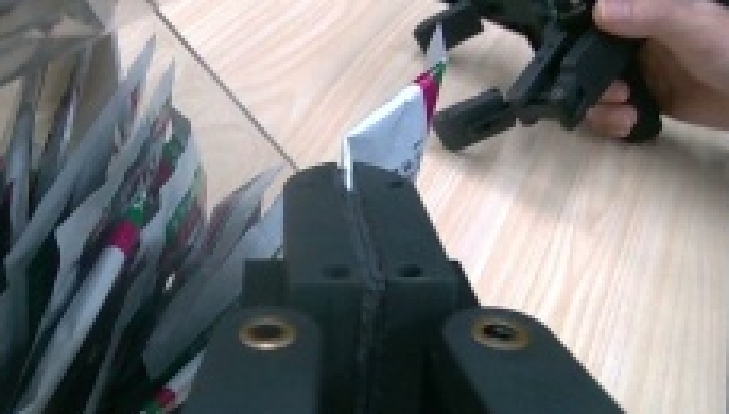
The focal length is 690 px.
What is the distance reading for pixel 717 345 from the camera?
0.33 m

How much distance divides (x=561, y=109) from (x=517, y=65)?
14.4 centimetres

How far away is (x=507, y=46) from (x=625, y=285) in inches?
8.36

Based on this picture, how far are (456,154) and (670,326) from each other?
13.0 cm

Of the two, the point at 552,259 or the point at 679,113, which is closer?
the point at 552,259

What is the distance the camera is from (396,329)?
0.263 feet

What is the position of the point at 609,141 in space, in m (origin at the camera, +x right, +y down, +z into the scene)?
(0.144, -0.039, 0.432)

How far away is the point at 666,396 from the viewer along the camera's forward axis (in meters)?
0.29

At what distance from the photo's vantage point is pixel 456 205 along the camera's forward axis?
349 mm

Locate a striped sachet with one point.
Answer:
[393,128]

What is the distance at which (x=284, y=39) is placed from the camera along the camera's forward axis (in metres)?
0.43

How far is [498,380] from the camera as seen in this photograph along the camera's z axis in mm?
66

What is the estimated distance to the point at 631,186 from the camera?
0.40 m

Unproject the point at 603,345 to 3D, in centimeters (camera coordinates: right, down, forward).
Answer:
(9.8, 5.7, 30.5)

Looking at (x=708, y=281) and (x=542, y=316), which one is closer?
(x=542, y=316)

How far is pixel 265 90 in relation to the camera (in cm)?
38.3

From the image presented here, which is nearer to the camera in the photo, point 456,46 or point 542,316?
point 542,316

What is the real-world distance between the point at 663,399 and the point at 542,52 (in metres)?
0.17
